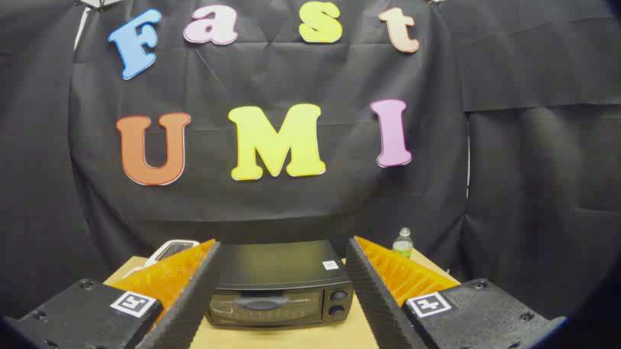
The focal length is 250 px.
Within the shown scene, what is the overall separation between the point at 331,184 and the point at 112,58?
1134mm

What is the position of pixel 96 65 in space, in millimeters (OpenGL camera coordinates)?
(-935, 517, -657)

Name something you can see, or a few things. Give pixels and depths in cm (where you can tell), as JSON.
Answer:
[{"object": "small clear bottle", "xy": [402, 242]}, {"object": "black toaster oven", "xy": [279, 288], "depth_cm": 45.1}]

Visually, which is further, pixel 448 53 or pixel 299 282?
pixel 448 53

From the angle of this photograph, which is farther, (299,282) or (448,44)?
(448,44)

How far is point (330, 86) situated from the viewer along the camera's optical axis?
93.4 cm

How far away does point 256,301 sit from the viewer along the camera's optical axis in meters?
0.414

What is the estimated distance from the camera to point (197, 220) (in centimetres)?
82.3

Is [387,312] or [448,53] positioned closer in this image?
[387,312]

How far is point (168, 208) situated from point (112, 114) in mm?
499

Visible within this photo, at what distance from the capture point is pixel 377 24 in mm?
960

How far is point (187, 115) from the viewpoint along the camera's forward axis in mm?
808

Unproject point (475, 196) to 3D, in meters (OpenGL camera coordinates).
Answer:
(0.809, -0.150, -1.005)

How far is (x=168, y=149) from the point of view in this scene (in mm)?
796

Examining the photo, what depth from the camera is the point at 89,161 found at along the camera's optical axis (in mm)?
684

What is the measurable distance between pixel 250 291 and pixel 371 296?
0.423 meters

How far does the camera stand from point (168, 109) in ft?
2.586

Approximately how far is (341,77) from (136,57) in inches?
35.26
